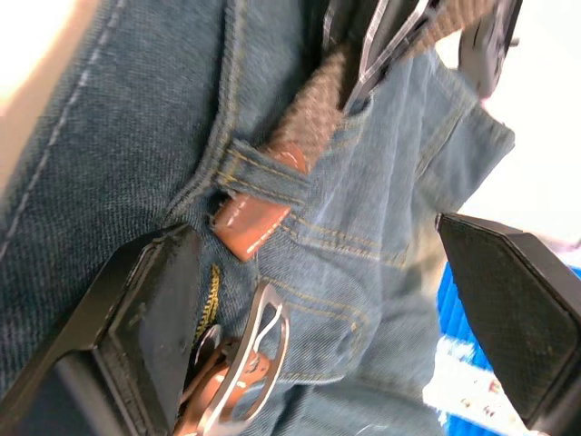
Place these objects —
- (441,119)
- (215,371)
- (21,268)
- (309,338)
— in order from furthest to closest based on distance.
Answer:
(441,119)
(309,338)
(215,371)
(21,268)

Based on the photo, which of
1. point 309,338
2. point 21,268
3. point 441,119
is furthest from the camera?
point 441,119

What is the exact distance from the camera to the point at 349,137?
14.7 cm

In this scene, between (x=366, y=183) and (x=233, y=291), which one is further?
(x=366, y=183)

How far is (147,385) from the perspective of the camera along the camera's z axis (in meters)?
0.063

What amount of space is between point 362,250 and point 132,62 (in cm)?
12.7

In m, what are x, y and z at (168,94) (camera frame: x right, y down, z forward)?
(-0.031, -0.031, 0.092)

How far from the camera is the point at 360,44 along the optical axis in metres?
0.114

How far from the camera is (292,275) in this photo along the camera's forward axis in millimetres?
140

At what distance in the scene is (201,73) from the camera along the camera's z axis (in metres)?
0.097

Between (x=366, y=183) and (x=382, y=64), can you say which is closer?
(x=382, y=64)

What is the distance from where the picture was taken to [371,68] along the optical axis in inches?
4.47

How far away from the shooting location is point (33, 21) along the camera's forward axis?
0.073 meters

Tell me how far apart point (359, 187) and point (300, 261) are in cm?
5.1

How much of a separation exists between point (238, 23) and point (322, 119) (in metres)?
0.038

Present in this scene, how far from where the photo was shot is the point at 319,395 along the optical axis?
16.8cm

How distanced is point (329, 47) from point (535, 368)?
0.343 ft

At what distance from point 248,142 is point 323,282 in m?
0.074

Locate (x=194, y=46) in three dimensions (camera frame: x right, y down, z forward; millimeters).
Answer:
(-25, -45, 95)

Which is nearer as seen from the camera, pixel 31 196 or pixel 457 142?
pixel 31 196

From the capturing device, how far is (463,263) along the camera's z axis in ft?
0.291

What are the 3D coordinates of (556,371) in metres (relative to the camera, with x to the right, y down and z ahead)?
(0.046, 0.027, 0.061)

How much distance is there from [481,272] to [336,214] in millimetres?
83
